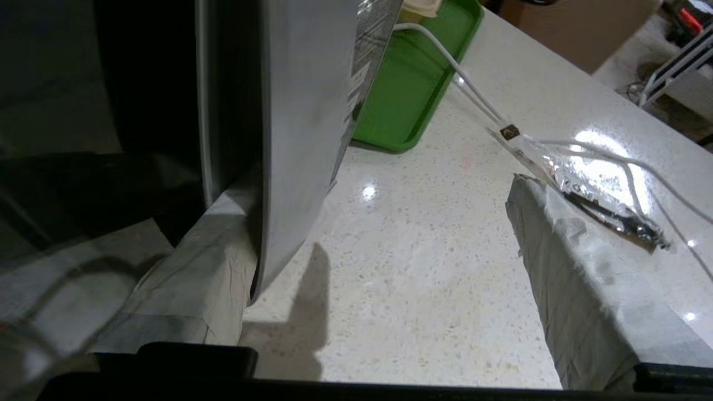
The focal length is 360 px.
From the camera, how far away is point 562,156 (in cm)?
43.4

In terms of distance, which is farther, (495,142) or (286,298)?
(495,142)

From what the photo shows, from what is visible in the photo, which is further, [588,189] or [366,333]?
[588,189]

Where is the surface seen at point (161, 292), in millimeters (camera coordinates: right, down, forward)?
(-41, 19, 76)

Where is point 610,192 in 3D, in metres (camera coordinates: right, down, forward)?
(0.307, -0.013, 0.426)

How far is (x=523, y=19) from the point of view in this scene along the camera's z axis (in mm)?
1520

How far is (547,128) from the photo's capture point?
0.454 m

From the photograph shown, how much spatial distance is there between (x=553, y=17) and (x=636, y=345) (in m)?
1.839

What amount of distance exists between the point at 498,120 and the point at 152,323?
44.0 cm

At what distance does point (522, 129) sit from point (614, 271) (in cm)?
39.6

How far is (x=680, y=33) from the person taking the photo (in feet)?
8.304

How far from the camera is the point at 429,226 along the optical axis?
12.85 inches

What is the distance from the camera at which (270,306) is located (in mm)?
256

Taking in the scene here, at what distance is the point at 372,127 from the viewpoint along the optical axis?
0.358m

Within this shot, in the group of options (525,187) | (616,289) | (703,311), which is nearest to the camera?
(616,289)

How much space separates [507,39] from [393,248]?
1.365 feet

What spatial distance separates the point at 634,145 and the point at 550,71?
0.513 ft

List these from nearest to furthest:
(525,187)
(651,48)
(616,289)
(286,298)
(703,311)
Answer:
(616,289), (525,187), (286,298), (703,311), (651,48)

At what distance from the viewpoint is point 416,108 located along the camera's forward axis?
0.393 metres

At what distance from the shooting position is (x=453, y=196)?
0.353 metres

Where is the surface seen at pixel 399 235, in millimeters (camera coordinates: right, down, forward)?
(38, 28, 313)

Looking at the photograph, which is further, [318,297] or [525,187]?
[318,297]

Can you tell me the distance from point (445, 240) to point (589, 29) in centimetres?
171.3
